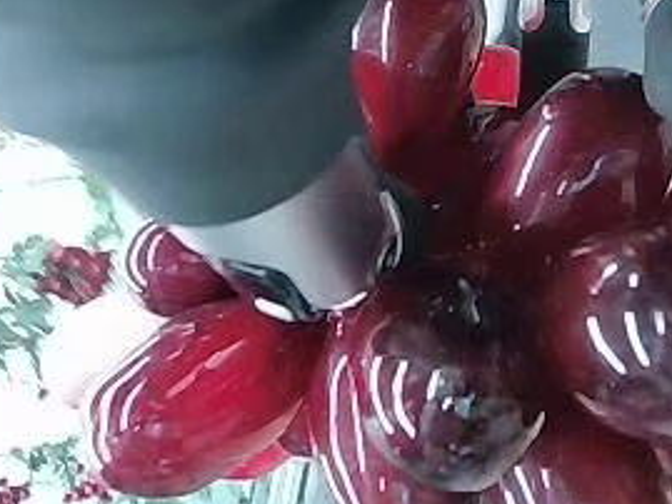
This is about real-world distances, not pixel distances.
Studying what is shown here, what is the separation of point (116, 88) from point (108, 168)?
0.011m

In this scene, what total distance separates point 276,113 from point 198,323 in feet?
0.174

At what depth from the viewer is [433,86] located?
130 millimetres

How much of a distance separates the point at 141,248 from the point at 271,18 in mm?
65

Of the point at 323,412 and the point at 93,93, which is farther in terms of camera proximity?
the point at 323,412

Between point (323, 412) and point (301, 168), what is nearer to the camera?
point (301, 168)

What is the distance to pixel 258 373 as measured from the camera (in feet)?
0.391

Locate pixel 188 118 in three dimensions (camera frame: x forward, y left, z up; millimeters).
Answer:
(73, 13, 12)

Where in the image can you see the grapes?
(655,350)

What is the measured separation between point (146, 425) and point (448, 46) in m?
0.076

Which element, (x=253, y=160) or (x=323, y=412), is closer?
(x=253, y=160)

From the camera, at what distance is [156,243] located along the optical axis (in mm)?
124

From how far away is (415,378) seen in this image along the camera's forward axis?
100 mm

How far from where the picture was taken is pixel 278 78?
7.3cm

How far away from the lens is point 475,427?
9.9cm

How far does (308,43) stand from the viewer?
73 millimetres

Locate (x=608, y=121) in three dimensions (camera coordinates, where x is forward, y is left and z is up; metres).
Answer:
(0.110, -0.040, 0.019)

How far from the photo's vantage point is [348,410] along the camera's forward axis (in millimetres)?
108
